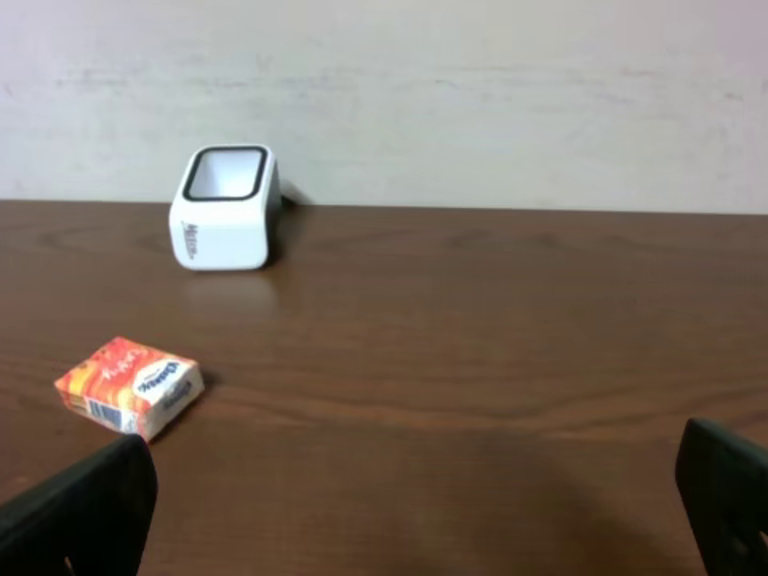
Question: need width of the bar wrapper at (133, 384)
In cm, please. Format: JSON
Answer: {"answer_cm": 5.4}

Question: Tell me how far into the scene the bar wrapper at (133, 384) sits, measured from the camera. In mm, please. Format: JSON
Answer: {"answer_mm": 311}

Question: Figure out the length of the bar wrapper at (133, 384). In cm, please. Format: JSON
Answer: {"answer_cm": 7.5}

